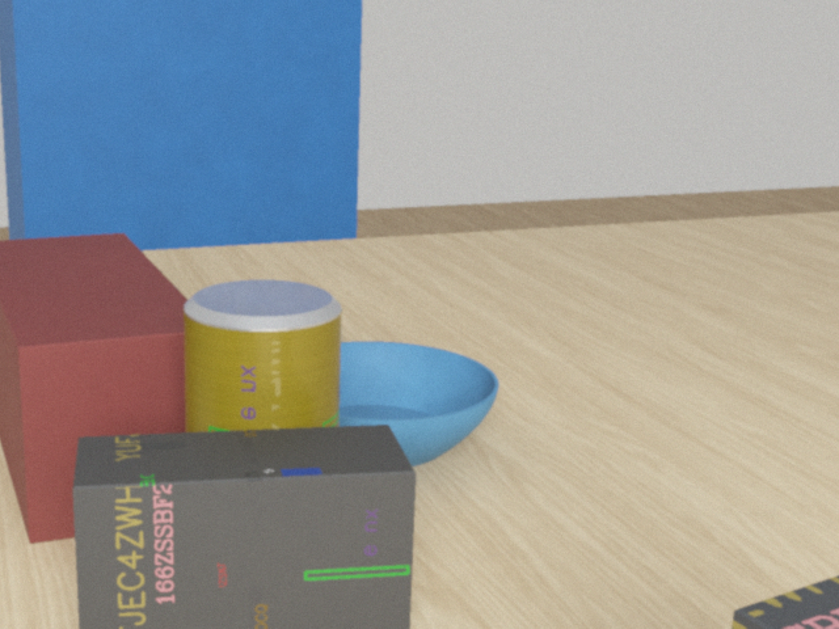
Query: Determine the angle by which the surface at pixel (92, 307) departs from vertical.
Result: 90°
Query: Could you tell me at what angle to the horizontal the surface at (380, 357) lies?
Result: 68°
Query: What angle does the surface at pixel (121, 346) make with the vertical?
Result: 2°
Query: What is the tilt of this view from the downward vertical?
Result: 74°
